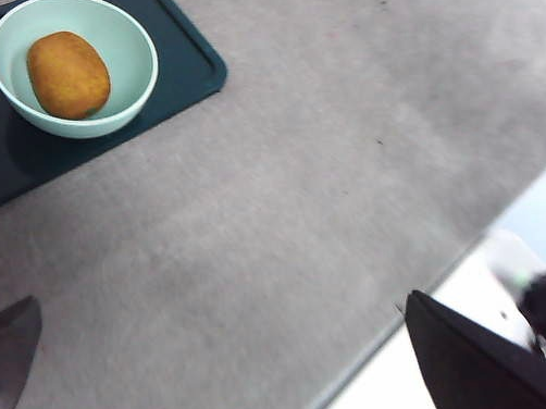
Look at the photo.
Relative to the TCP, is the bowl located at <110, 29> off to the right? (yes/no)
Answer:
No.
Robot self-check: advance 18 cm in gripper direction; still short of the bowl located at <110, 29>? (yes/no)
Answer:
Yes.
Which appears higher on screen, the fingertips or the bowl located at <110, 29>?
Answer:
The bowl located at <110, 29>.
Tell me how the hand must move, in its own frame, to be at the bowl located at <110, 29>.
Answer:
Left: 9.7 cm, up: 5.1 cm, forward: 32.7 cm.
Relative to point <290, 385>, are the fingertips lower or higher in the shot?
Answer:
Higher.
